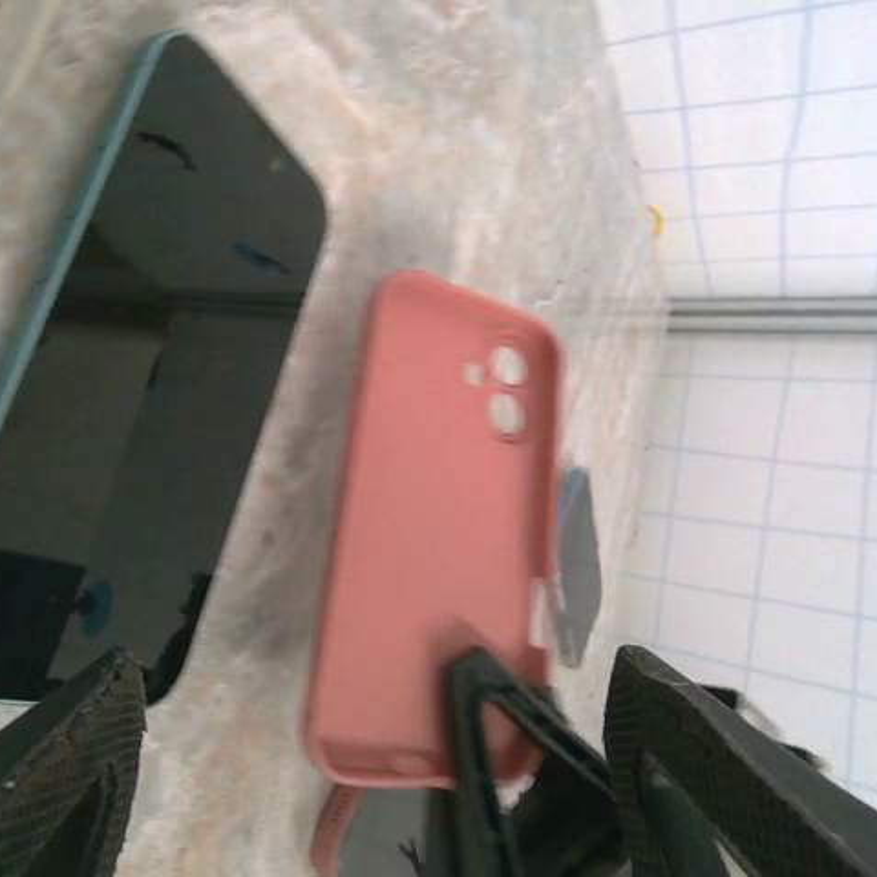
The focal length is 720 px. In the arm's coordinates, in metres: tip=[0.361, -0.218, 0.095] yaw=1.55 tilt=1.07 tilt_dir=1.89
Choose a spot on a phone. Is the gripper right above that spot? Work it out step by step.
Phone: at (72, 543)
Going straight down, the gripper lands at: (9, 578)
Gap right in the picture ≈ 0.014 m
Gap up in the picture ≈ 0.003 m
Picture right, in the arm's axes = (cos(yaw), sin(yaw)) = (cos(1.55), sin(1.55)) = (0.021, 1.000)
Picture up, in the arm's axes = (-sin(yaw), cos(yaw)) = (-1.000, 0.021)
Move = gap right · picture right + gap up · picture up = 0.014 · (0.021, 1.000) + 0.003 · (-1.000, 0.021) = (-0.003, 0.014) m
New position = tip + move = (0.361, -0.218) + (-0.003, 0.014) = (0.358, -0.204) m
Distance to move = √((-0.003)² + 0.014²) = 0.014 m
Lined up (within 0.02 m)? 0.014 < 0.02, so yes
